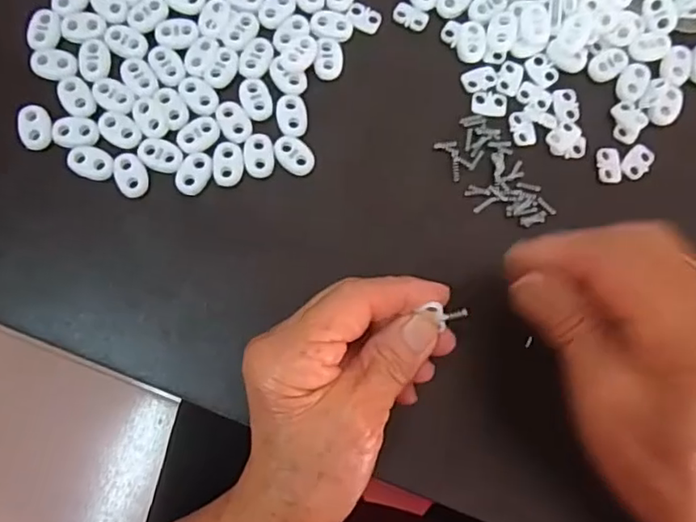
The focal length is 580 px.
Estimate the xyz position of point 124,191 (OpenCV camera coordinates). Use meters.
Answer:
(-0.111, -0.034, 0.285)

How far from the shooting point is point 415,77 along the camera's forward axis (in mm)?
318

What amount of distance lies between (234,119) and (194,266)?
77mm

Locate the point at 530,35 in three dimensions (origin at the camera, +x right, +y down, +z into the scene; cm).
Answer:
(9.6, -11.8, 31.8)

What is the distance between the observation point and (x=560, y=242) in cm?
23.3

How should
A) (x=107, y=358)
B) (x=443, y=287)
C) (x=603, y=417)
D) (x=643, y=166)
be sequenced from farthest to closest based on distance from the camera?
(x=643, y=166)
(x=107, y=358)
(x=443, y=287)
(x=603, y=417)

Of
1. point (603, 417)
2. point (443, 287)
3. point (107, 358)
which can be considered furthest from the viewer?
point (107, 358)

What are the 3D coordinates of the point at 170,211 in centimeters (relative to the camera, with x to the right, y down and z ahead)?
(-8.9, -2.4, 29.0)

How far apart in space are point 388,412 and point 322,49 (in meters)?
0.190

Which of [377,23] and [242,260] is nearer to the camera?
[242,260]

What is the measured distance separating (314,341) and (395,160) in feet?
0.418

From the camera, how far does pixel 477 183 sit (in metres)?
0.309

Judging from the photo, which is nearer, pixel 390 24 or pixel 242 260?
pixel 242 260

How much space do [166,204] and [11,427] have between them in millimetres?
1376

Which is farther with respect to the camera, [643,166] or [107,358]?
[643,166]

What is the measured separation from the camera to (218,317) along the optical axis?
11.22 inches

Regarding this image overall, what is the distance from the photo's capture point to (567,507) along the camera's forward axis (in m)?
0.295

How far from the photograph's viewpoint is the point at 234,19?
1.014ft

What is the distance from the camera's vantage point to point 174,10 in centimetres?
30.9

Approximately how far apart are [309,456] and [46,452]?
1.539 m

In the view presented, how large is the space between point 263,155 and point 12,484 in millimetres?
1650

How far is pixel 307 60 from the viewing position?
306 millimetres

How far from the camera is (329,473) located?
218mm
